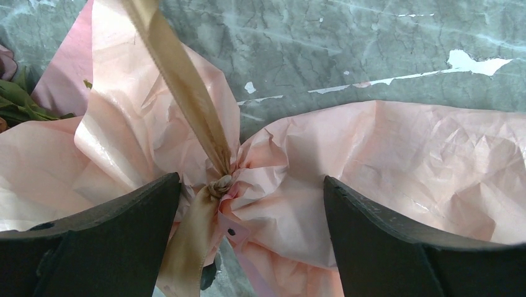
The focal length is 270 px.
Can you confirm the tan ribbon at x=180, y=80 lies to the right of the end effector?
Nope

